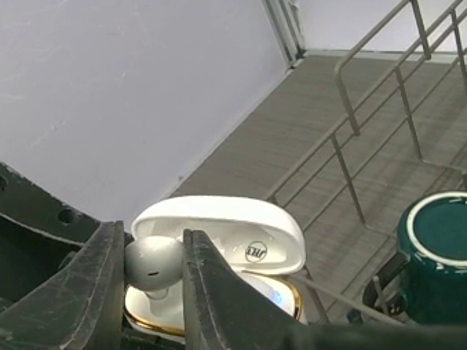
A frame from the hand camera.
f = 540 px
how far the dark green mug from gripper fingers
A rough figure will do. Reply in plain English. The gap between the jaw tips and the dark green mug is about 308 mm.
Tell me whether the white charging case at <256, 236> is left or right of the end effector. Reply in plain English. With respect to the fingers, the white charging case at <256, 236> is located on the right.
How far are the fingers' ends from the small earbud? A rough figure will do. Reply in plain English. From the fingertips, the distance to the small earbud comes to 9 mm.
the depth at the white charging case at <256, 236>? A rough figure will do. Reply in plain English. The z-distance from the camera to the white charging case at <256, 236> is 152 mm.
